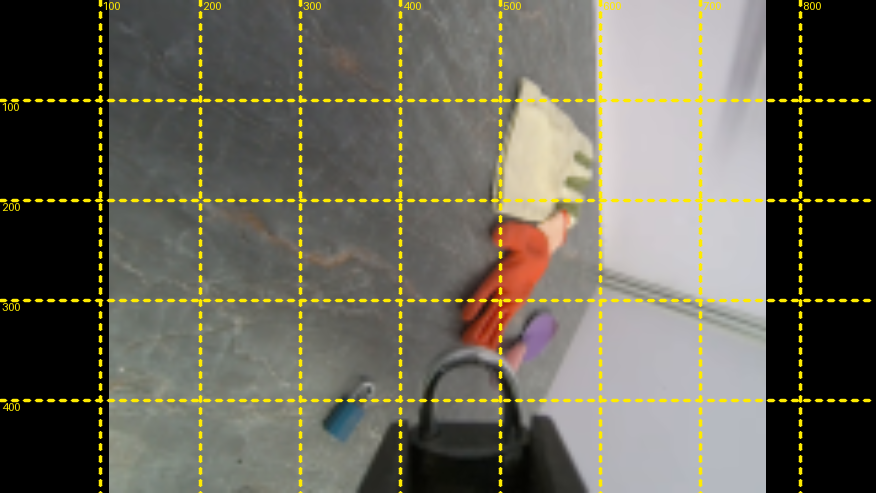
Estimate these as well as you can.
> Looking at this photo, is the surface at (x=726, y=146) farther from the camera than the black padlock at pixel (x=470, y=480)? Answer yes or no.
yes
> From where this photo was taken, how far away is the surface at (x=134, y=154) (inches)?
6.0
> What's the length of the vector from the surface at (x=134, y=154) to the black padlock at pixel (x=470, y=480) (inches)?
6.8
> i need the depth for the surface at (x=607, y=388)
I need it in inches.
27.8
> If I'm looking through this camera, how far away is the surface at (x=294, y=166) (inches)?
8.0
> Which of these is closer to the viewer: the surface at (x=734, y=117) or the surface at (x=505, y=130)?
surface at (x=505, y=130)
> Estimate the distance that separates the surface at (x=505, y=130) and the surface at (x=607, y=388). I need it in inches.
23.5
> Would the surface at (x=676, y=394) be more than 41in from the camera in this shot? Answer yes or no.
no
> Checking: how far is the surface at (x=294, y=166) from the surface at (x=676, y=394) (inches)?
31.0
